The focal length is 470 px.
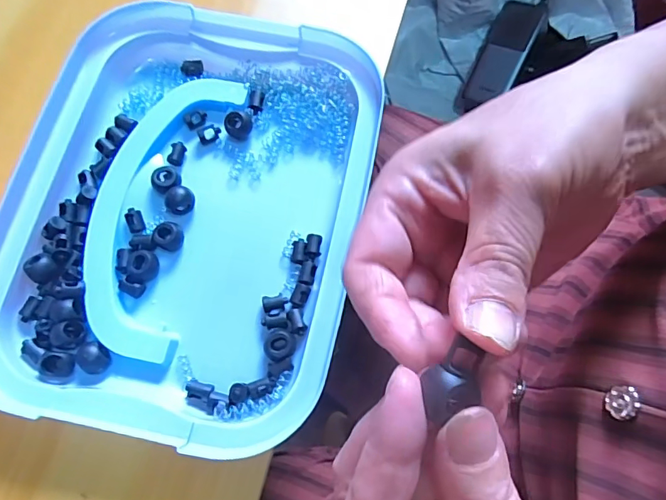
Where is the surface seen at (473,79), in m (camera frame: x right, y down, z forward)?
(0.174, -0.211, 0.585)

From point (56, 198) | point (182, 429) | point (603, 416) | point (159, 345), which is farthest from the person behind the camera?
point (56, 198)

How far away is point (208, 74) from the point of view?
12.96 inches

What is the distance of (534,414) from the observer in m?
0.268

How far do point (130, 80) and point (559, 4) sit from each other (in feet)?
1.921

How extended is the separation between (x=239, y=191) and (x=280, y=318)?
8.9 centimetres

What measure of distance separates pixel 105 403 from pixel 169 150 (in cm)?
16.0

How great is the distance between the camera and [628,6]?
618mm

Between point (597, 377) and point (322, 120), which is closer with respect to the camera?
point (597, 377)

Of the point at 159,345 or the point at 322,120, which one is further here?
the point at 322,120

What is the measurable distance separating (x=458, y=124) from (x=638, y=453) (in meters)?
0.162

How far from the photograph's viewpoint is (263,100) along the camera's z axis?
31.6 centimetres

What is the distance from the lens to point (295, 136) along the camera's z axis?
31.1cm

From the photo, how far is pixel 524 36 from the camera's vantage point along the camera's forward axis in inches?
22.92

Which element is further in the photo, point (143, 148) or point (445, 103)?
point (445, 103)

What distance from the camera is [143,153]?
0.309 meters

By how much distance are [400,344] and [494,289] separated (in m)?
0.032

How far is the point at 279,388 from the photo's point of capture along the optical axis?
25.9 centimetres

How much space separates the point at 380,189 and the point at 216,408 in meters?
0.158

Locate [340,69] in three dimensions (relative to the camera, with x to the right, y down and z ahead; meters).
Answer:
(0.005, -0.117, 0.306)

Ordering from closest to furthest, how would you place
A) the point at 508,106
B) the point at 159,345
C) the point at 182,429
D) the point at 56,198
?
the point at 508,106
the point at 182,429
the point at 159,345
the point at 56,198

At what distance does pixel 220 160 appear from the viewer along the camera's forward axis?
30.8 centimetres

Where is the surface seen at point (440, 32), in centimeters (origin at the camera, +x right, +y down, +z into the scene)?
(14.2, -28.7, 62.5)
